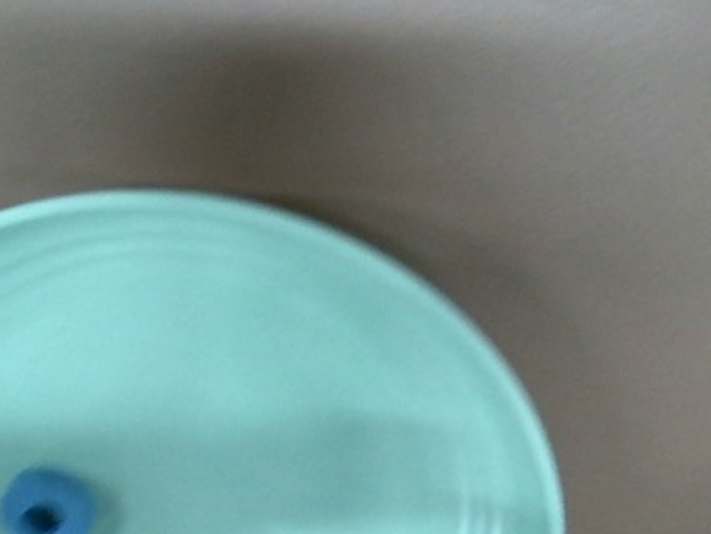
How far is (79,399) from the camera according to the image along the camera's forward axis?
19.9cm

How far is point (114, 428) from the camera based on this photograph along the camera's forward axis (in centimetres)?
20.3

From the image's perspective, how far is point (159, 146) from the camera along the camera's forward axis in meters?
0.18

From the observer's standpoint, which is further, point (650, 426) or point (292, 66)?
point (650, 426)

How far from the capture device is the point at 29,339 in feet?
0.63

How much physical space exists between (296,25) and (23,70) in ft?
0.20

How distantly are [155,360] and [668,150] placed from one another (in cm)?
13.2

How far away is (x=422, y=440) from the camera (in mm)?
205

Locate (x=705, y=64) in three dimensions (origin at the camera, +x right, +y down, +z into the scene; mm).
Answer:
(76, -44, 187)

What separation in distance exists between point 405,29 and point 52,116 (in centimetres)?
8.2

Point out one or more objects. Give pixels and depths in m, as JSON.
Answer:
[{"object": "green plate", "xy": [177, 335], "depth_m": 0.194}]

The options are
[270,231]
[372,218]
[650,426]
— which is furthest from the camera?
[650,426]

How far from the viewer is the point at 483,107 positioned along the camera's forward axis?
187mm

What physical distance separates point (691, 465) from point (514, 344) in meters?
0.06

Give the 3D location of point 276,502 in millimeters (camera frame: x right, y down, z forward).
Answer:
(-22, 64, 212)

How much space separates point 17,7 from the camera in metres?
0.17

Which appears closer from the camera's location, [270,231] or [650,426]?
[270,231]

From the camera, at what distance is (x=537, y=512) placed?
195 mm
